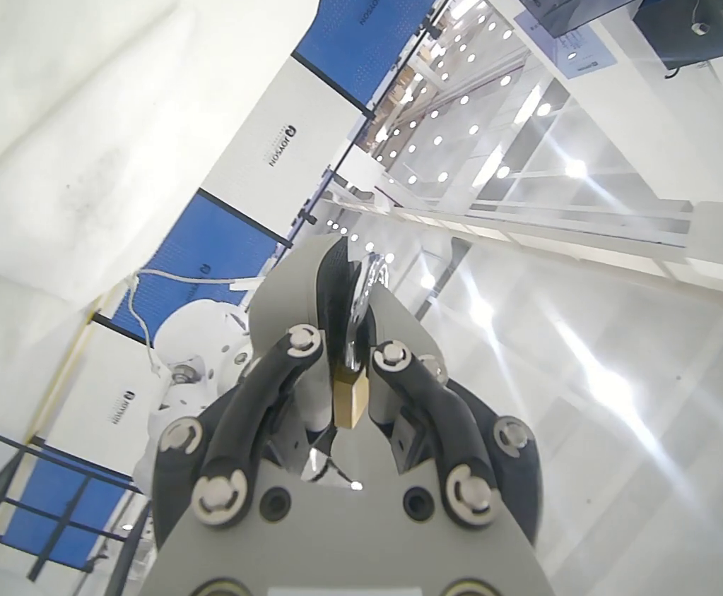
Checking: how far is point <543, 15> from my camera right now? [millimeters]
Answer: Somewhere near 2138 mm.
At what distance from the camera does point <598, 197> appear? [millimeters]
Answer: Maybe 5757 mm.
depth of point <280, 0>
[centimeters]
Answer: Approximately 35.0 cm.
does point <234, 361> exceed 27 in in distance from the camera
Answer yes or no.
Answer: No
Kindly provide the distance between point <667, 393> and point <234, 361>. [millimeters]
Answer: Looks like 6714 mm.
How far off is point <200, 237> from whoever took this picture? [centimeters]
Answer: Roughly 309.9 cm from the viewpoint.
